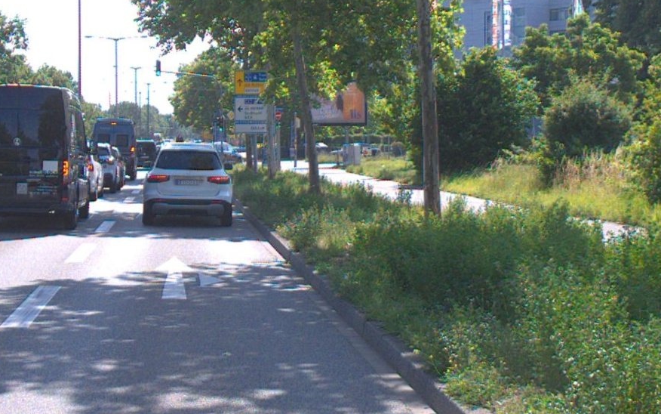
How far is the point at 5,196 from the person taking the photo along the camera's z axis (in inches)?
835

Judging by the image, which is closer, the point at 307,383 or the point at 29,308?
the point at 307,383

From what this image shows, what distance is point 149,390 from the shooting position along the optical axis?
7.81 m

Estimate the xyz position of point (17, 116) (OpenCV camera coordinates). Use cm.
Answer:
(-560, -153, 2140)

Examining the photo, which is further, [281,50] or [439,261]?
[281,50]

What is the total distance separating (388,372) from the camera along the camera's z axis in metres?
8.74

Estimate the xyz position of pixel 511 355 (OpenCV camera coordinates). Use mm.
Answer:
(1118, 875, 7814)

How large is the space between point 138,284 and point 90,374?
5.66 metres

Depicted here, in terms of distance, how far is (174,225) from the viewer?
24.4 m

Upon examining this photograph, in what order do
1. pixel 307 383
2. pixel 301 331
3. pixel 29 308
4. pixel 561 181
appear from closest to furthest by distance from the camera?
1. pixel 307 383
2. pixel 301 331
3. pixel 29 308
4. pixel 561 181

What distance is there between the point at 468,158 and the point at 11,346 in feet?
137

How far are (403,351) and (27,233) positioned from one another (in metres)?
13.5

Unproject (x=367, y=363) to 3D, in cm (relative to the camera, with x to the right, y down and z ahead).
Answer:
(26, 109, 910)

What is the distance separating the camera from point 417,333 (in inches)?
363

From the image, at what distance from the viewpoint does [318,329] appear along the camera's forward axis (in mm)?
10806

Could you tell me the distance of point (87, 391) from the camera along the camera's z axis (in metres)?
7.79

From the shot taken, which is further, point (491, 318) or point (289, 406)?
point (491, 318)

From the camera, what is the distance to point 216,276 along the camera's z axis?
48.8 ft

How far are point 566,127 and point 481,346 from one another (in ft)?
99.2

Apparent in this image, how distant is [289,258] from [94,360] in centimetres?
866

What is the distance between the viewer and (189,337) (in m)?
10.1

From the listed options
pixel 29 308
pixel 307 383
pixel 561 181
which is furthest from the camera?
pixel 561 181

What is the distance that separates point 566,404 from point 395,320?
3.83 m
